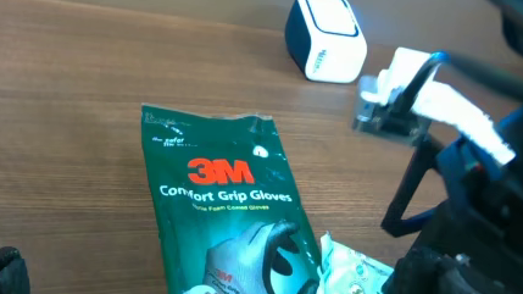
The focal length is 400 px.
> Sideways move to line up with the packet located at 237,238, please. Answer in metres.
right 0.014 meters
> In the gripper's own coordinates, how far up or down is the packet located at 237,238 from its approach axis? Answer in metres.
down 0.125 meters
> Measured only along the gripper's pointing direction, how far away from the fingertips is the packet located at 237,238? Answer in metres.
0.151 meters
